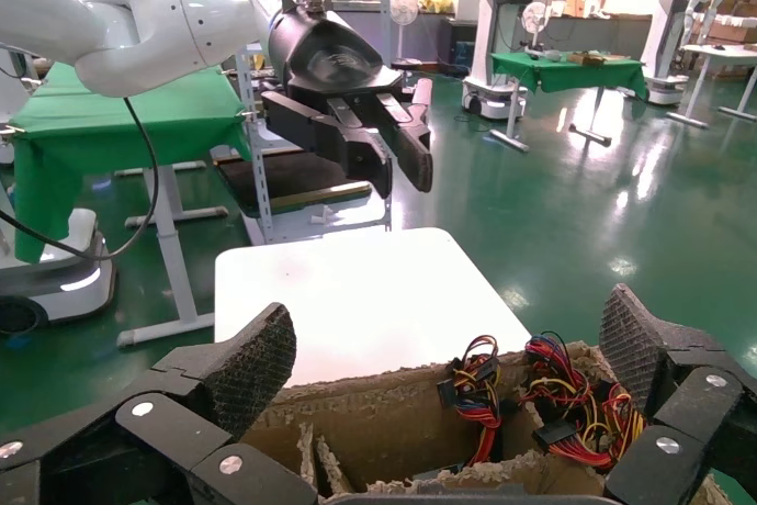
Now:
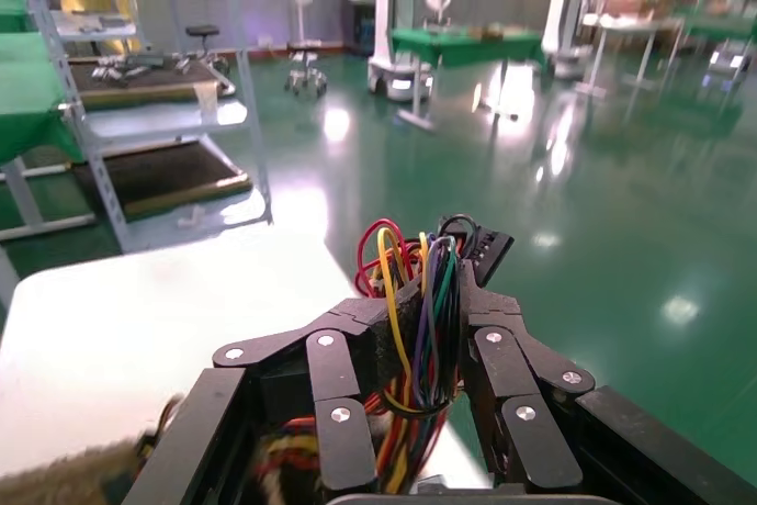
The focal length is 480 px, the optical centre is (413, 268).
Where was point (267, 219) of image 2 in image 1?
[386, 222]
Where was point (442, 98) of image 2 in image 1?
[531, 118]
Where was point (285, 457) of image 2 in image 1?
[540, 388]
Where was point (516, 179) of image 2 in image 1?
[601, 203]
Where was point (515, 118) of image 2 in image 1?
[607, 142]
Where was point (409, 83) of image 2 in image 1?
[504, 103]
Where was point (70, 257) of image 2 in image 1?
[203, 242]
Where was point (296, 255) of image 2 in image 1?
[440, 254]
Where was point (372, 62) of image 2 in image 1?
[467, 81]
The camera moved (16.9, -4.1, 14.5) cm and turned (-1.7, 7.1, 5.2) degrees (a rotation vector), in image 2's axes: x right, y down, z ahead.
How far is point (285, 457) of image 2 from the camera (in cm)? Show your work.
Match in image 1: (540, 388)
Lens distortion: small
Corrected for the turn = (540, 388) rotated by (1.7, -7.1, -5.2) degrees = (487, 361)
Disparity in x = 487 − 285 = 202 px
Pixels from centre = 487 − 413 = 74 px
Depth = (focal length × move right − pixels from centre × move ahead) / disparity = (480 × 16.9 − 74 × 14.5) / 202 = (8112 − 1073) / 202 = 7039 / 202 = 34.8 cm
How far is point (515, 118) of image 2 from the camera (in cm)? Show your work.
Match in image 1: (607, 142)
Lens distortion: small
Corrected for the turn = (607, 142) rotated by (1.7, -7.1, -5.2) degrees = (530, 118)
Disparity in x = 530 − 515 = 15 px
Pixels from centre = 530 − 413 = 117 px
Depth = (focal length × move right − pixels from centre × move ahead) / disparity = (480 × 16.9 − 117 × 14.5) / 15 = (8112 − 1696.5) / 15 = 6415.5 / 15 = 427.7 cm
